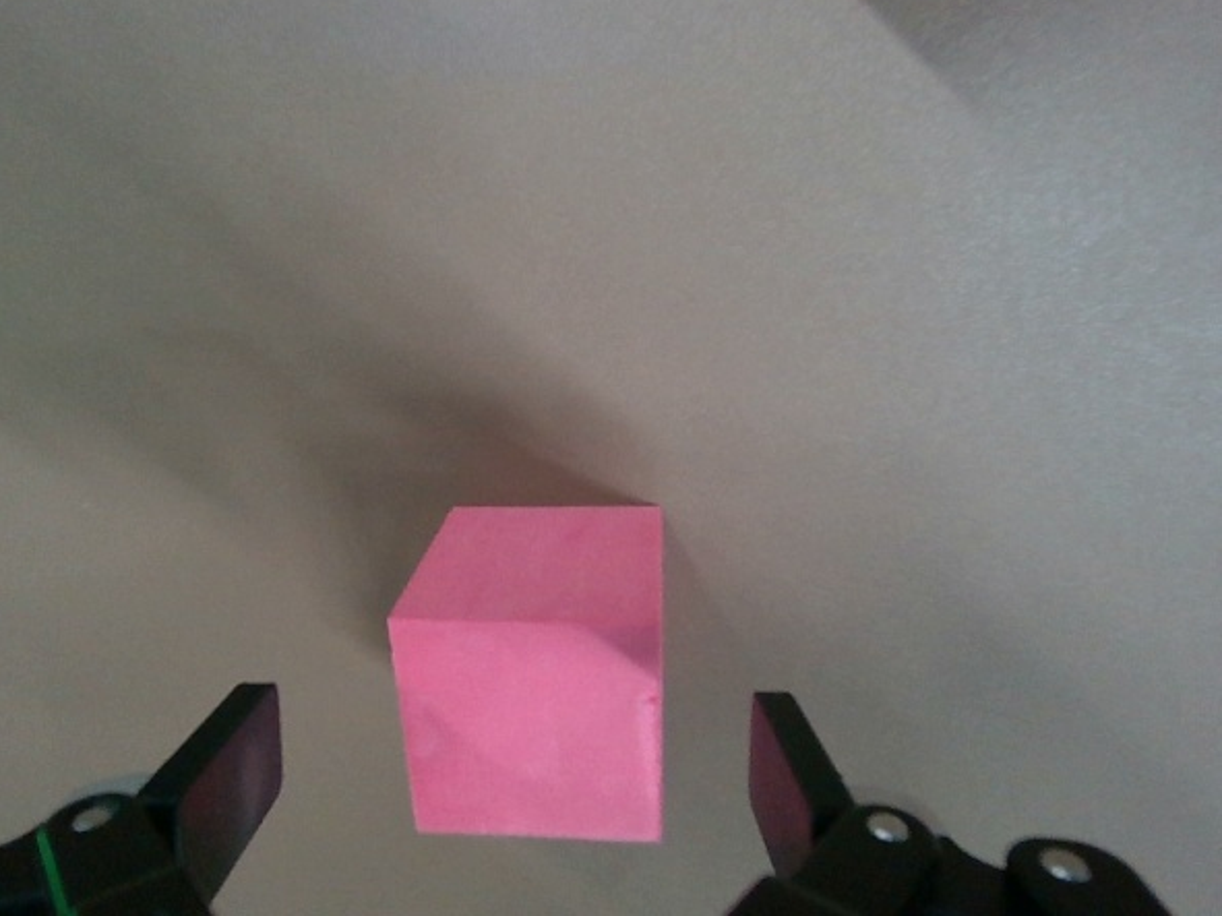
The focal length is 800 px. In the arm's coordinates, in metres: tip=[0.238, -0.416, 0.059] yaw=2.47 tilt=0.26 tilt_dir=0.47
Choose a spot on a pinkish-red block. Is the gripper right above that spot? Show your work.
Pinkish-red block: at (530, 679)
Where the gripper would land: (520, 713)
Offset right in the image ≈ 0.002 m
Offset up in the image ≈ 0.008 m
Image right, in the arm's axes = (cos(yaw), sin(yaw)) = (cos(2.47), sin(2.47)) = (-0.783, 0.622)
Image up, in the arm's axes = (-sin(yaw), cos(yaw)) = (-0.622, -0.783)
Move = offset right × image right + offset up × image up = 0.002 × (-0.783, 0.622) + 0.008 × (-0.622, -0.783) = (-0.007, -0.005) m
Goal = tip + move = (0.238, -0.416) + (-0.007, -0.005) = (0.231, -0.421) m
Length of the move = √((-0.007)² + (-0.005)²) = 0.009 m
Lined up (within 0.02 m)? 0.009 < 0.02, so yes
